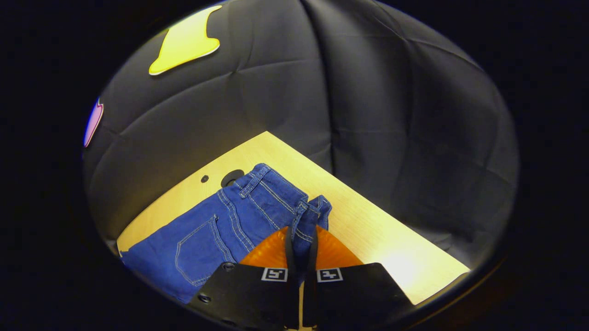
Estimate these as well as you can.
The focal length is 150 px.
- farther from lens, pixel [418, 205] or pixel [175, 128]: pixel [418, 205]
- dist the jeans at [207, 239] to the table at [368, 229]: 20.2cm
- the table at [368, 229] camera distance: 13.7cm
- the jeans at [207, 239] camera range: 15.1cm
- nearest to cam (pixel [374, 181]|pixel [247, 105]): pixel [247, 105]
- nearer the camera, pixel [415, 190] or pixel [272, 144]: pixel [272, 144]
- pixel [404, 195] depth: 44.3cm
